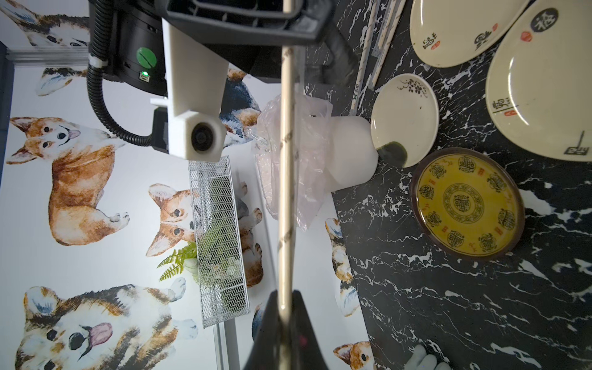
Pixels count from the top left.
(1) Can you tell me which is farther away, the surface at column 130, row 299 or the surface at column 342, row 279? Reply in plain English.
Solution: The surface at column 342, row 279 is further away.
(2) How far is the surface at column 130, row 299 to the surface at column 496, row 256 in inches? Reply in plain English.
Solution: Best guess: 30.5 inches.
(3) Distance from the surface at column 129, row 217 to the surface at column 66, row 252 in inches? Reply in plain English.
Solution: ~6.2 inches
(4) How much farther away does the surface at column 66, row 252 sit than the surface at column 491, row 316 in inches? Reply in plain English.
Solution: Depth difference is 10.5 inches.
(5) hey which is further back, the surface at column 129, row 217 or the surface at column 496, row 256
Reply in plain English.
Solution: I'd go with the surface at column 129, row 217.
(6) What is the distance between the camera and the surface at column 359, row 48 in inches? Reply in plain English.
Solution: 18.7 inches or so.
